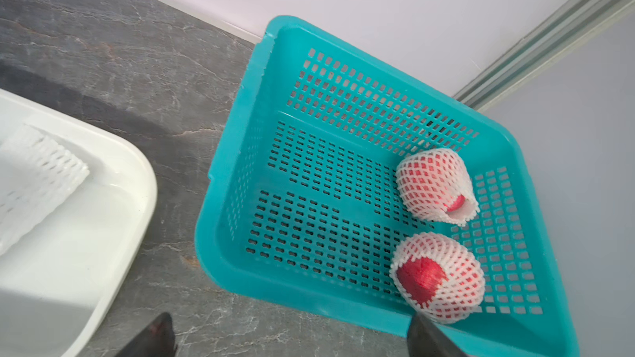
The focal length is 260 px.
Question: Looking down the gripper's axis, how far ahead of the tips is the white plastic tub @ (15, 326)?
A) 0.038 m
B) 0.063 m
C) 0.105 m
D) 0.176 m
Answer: B

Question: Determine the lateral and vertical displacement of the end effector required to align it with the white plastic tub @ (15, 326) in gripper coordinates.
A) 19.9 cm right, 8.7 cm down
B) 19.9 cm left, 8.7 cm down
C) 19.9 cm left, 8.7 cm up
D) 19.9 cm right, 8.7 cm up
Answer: B

